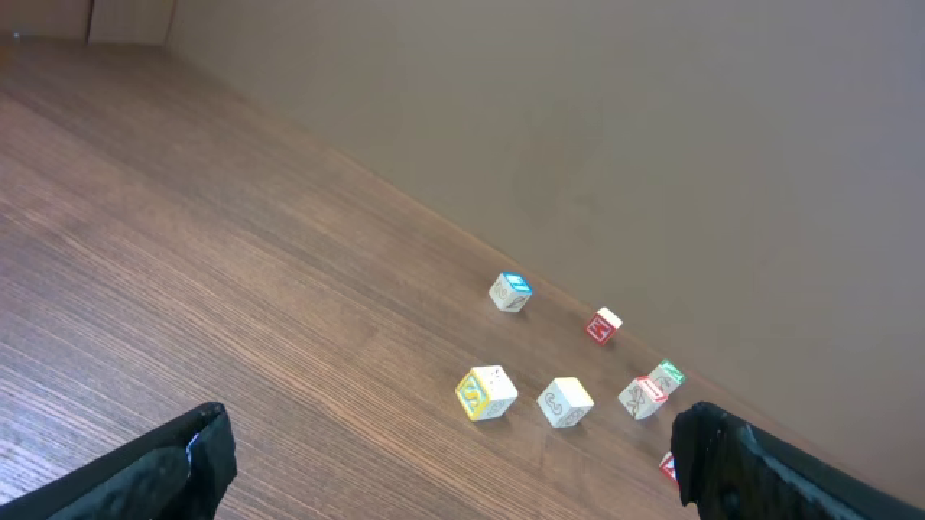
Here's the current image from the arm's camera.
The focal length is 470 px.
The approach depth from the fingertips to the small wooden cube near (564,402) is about 22.4 cm.
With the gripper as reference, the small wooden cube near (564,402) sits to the right.
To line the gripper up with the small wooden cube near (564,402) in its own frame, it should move 8.2 cm to the right and 20.1 cm down.
